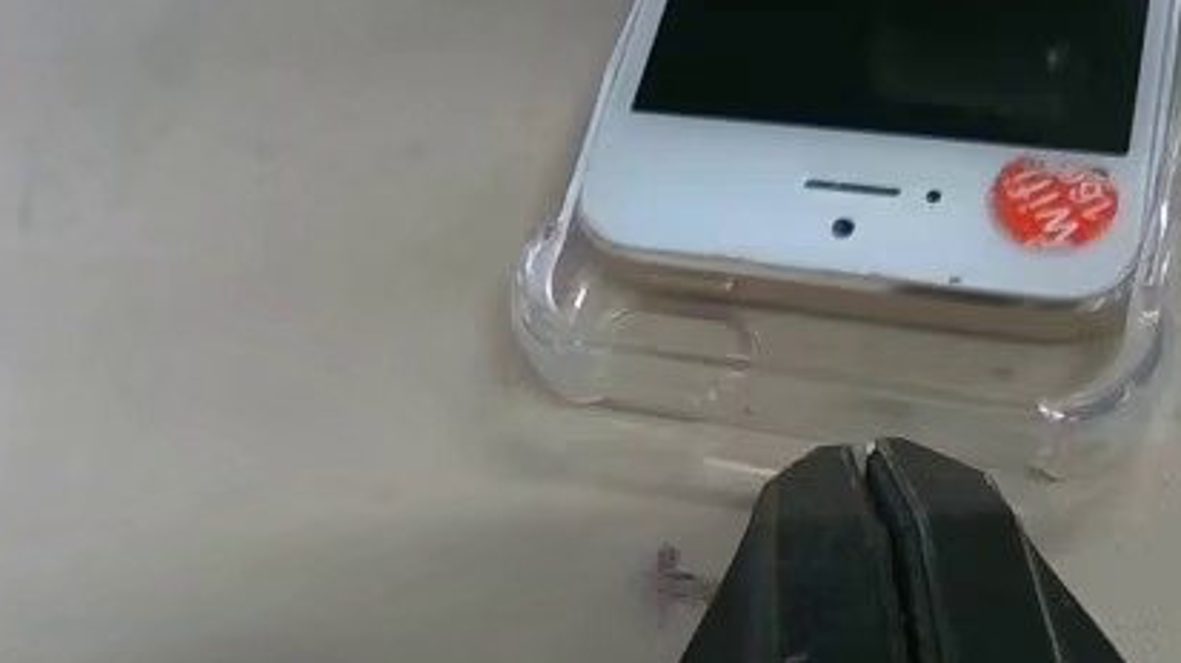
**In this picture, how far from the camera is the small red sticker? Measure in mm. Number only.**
105

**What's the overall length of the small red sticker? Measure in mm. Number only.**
11

